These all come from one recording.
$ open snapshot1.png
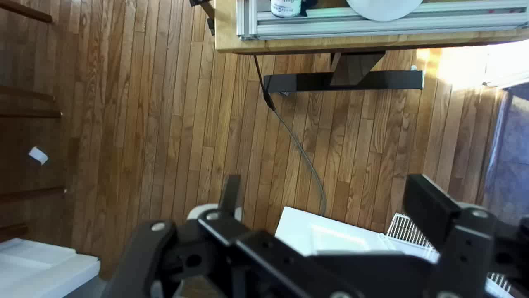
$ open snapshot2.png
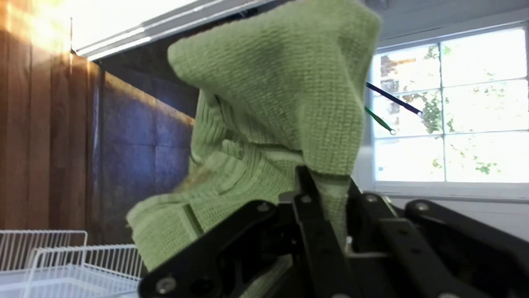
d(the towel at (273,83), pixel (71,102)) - 1.09 m.
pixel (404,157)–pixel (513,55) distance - 0.68 m.
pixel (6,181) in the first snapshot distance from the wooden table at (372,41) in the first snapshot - 1.95 m.
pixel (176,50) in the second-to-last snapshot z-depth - 1.39 m.
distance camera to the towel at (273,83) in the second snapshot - 0.14 m.
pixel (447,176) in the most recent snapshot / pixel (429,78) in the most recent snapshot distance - 0.54 m.
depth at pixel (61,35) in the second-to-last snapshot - 1.49 m.
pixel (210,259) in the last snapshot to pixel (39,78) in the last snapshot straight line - 1.10 m.
